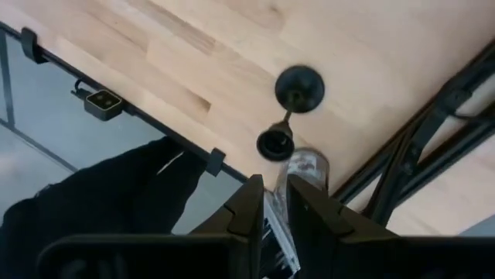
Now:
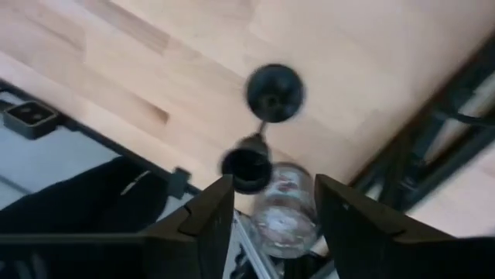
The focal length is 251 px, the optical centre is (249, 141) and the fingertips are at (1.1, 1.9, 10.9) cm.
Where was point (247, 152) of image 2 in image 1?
[276, 132]
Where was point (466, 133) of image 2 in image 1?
[463, 130]
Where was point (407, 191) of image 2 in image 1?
[405, 176]
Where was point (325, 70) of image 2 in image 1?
[342, 72]
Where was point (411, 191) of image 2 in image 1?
[410, 177]
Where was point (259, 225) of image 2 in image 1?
[281, 197]
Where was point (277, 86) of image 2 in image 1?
[301, 83]
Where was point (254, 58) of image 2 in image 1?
[284, 60]
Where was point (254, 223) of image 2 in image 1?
[277, 195]
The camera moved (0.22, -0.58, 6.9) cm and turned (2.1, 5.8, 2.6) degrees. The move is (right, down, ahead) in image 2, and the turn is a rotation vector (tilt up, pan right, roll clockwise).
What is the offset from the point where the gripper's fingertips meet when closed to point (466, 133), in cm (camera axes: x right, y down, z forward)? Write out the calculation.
Same point in image 1: (463, 130)
Lens distortion: small
Without the rotation = (463, 130) rotated by (-2.1, -5.8, -2.6) degrees = (422, 131)
Parallax in x = 422 - 466 = -44 px
Pixels from centre = 422 - 249 = 173 px
Depth = (focal length · move right - pixels from centre · move ahead) / parallax = (251 · 0.22 - 173 · 6.9) / (-44) = (55.22 - 1193.7) / (-44) = -1138.48 / (-44) = 25.9 cm
Right of the camera ≈ 22.8 cm
Down from the camera ≈ -0.8 cm
From the fingertips = (right, down, depth) - fingertips = (22.8, -0.8, 25.9) - (1.1, 1.9, 10.9) = (21.7, -2.7, 15.0) cm
Is that point where the fingertips would close? no
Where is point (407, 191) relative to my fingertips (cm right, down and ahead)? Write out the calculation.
Same point in image 1: (405, 176)
Lens distortion: small
Without the rotation = (405, 176) rotated by (-2.1, -5.8, -2.6) degrees = (374, 177)
Parallax in x = 374 - 407 = -33 px
Pixels from centre = 374 - 249 = 125 px
Depth = (focal length · move right - pixels from centre · move ahead) / parallax = (251 · 0.22 - 125 · 6.9) / (-33) = (55.22 - 862.5) / (-33) = -807.28 / (-33) = 24.5 cm
Right of the camera ≈ 15.6 cm
Down from the camera ≈ 5.0 cm
From the fingertips = (right, down, depth) - fingertips = (15.6, 5.0, 24.5) - (1.1, 1.9, 10.9) = (14.5, 3.1, 13.6) cm
Is that point where the fingertips would close? no
